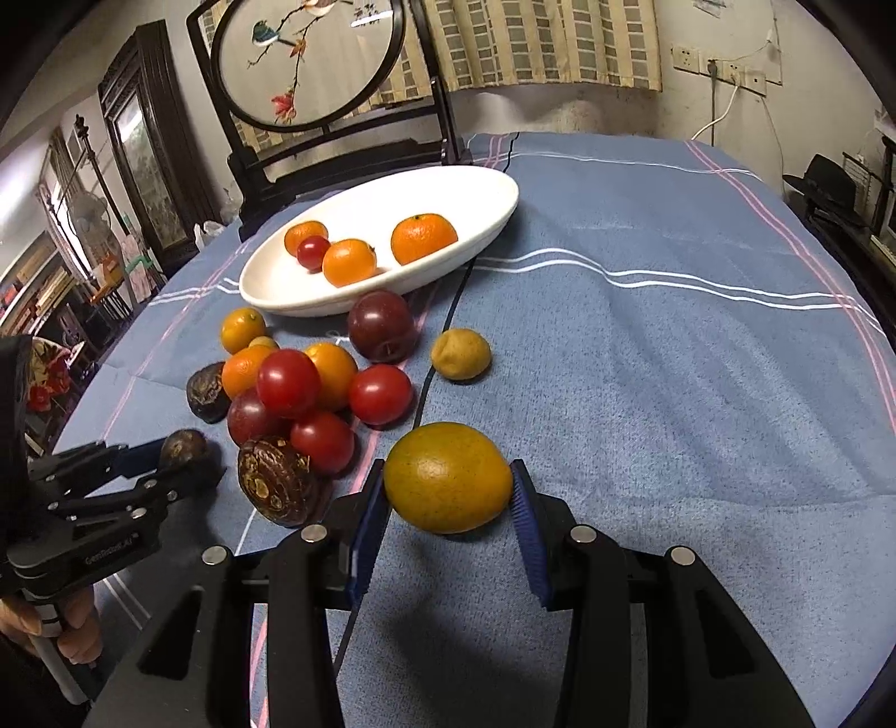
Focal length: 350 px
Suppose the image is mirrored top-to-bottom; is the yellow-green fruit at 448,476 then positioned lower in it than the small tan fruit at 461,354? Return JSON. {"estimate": "no"}
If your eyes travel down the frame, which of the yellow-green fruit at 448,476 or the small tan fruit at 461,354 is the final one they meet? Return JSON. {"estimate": "the yellow-green fruit"}
